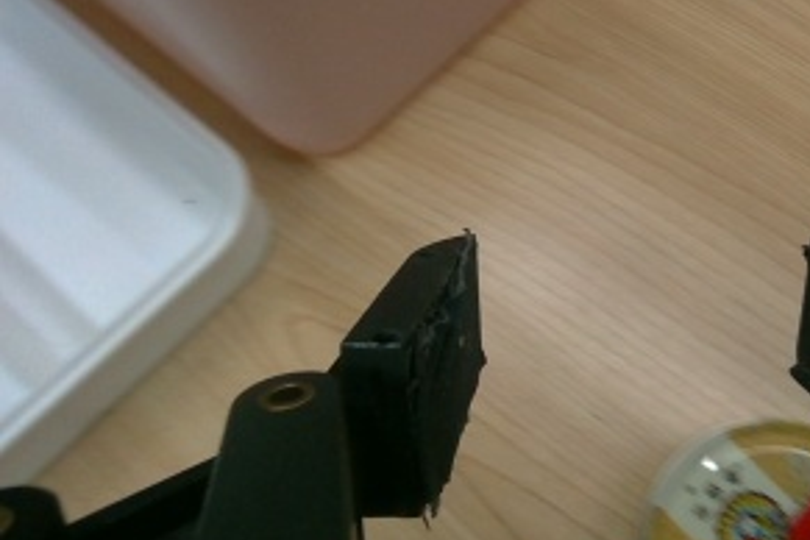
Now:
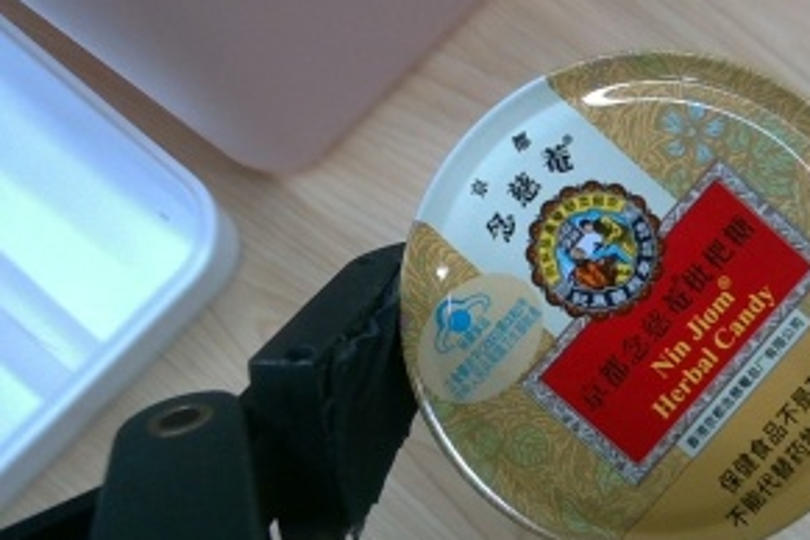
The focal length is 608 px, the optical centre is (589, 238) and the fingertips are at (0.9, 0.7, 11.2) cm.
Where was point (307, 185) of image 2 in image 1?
[346, 168]
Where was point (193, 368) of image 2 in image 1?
[209, 369]
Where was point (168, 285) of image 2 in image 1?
[181, 266]
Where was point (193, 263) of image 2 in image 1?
[212, 242]
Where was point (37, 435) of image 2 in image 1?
[25, 428]
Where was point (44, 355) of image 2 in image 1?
[31, 339]
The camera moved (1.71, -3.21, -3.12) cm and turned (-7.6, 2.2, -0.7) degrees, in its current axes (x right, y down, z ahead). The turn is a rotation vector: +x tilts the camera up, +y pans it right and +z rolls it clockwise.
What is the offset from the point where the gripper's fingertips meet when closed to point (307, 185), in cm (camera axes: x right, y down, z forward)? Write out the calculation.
Match in image 1: (346, 168)
Lens distortion: small
With the camera's turn undone = (346, 168) rotated by (7.6, -2.2, 0.7) degrees = (313, 79)
Shift in y = 79 - 185 = -106 px
Pixels from centre = 79 - 238 = -159 px
Depth = (focal length * move down - pixels from centre * move ahead) / shift = (608 * (-3.21) - (-159) * (-3.12)) / (-106) = (-1951.68 - 496.08) / (-106) = -2447.76 / (-106) = 23.1 cm
Right of the camera = (x - centre x) * depth / focal length = (307 - 589) * 23.1 / 608 = -10.7 cm
Down from the camera = (y - centre y) * depth / focal length = (185 - 238) * 23.1 / 608 = -2.0 cm
From the fingertips = (right, down, depth) - fingertips = (-10.7, -2.0, 23.1) - (0.9, 0.7, 11.2) = (-11.6, -2.7, 11.9) cm
Would closing now pinch that exact spot? no
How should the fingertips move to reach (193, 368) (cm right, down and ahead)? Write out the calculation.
Match in image 1: (209, 369)
Lens distortion: small
With the camera's turn undone = (209, 369) rotated by (7.6, -2.2, 0.7) degrees = (182, 284)
Shift in y = 284 - 368 = -84 px
Pixels from centre = 284 - 238 = 46 px
Depth = (focal length * move down - pixels from centre * move ahead) / shift = (608 * (-3.21) - 46 * (-3.12)) / (-84) = (-1951.68 - (-143.52)) / (-84) = -1808.16 / (-84) = 21.5 cm
Right of the camera ~ -14.2 cm
Down from the camera ~ 4.7 cm
From the fingertips = (right, down, depth) - fingertips = (-14.2, 4.7, 21.5) - (0.9, 0.7, 11.2) = (-15.1, 4.0, 10.3) cm
Would closing now pinch that exact spot? no
